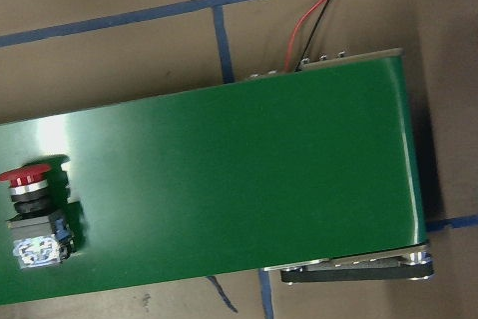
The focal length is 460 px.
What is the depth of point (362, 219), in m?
0.37
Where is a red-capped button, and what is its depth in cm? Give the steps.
Location: (29, 174)
Opposite edges: (1, 181), (50, 169)
Size in the image = √((50 − 1)² + (181 − 169)²) = 50 px
Actual size ≈ 3.9 cm
Distance = focal length × actual size / size in the image = 460 × 3.9 / 50 = 35.9 cm
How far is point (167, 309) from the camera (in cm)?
45.9
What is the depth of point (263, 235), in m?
0.38
